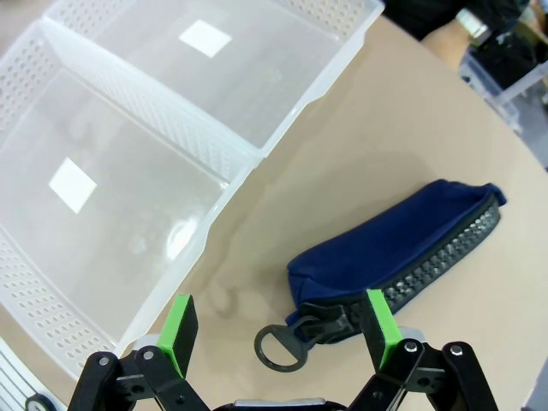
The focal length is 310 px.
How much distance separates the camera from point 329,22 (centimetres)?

About 30.1 centimetres

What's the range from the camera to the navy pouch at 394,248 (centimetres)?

About 23.1 centimetres

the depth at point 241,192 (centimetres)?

About 28.3 centimetres

